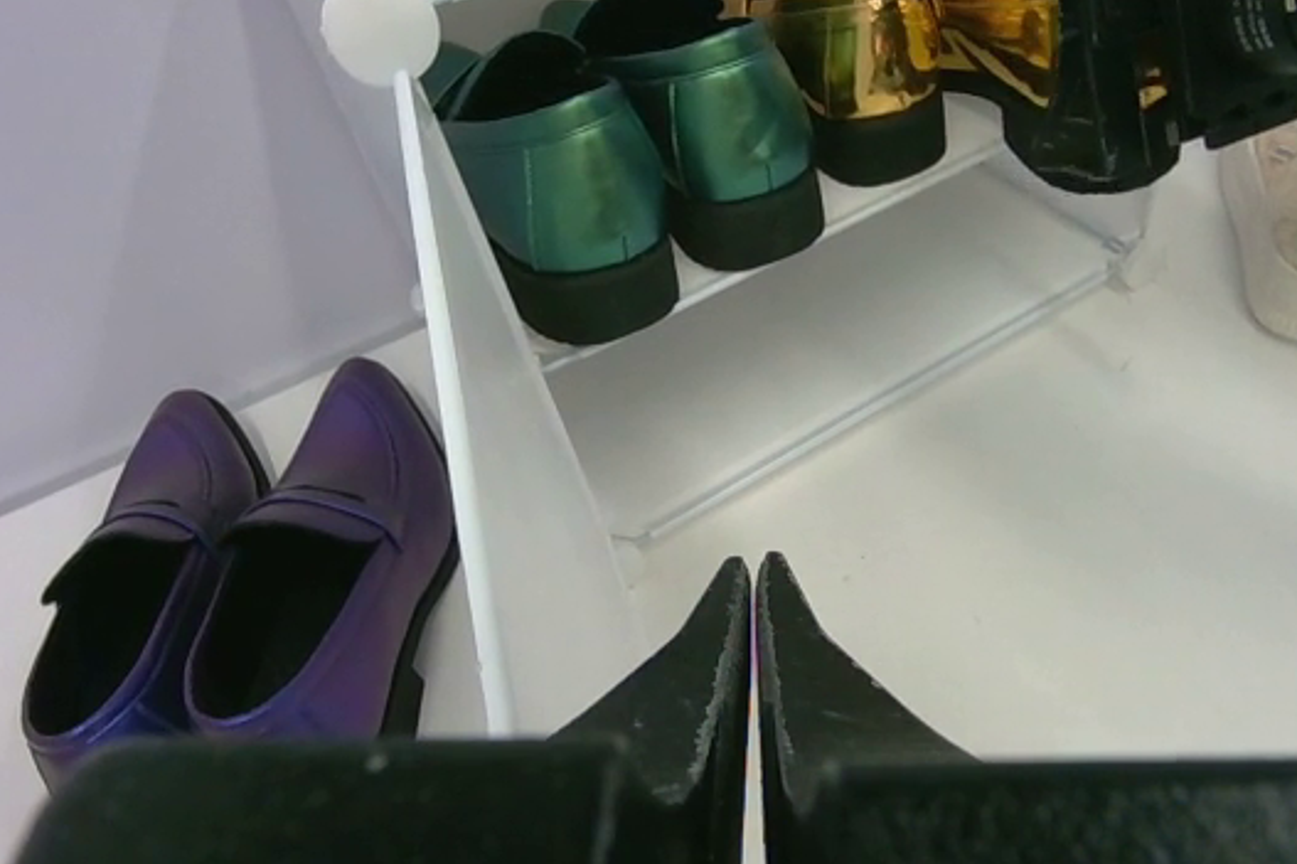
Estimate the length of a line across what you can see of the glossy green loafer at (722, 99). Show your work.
Physical span ≈ 6.8 cm
Opposite edges: (655, 140), (783, 62)
Span in the image = √((783 - 655)² + (140 - 62)²) = 150 px
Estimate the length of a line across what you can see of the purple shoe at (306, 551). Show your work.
Physical span ≈ 10.9 cm
Opposite edges: (230, 533), (441, 585)
Span in the image = √((441 - 230)² + (585 - 533)²) = 217 px
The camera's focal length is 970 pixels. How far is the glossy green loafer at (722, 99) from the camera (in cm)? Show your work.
Depth = focal length · physical span / span in the image = 970 · 6.8 / 150 = 44.0 cm
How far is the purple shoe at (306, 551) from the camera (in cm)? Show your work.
Depth = focal length · physical span / span in the image = 970 · 10.9 / 217 = 48.7 cm
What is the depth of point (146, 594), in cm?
48.8
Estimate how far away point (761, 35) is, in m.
0.431
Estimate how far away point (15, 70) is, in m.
0.519
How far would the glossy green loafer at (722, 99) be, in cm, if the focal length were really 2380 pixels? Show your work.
Depth = focal length · physical span / span in the image = 2380 · 6.8 / 150 = 107.9 cm
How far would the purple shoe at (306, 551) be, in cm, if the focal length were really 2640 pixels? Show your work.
Depth = focal length · physical span / span in the image = 2640 · 10.9 / 217 = 132.6 cm
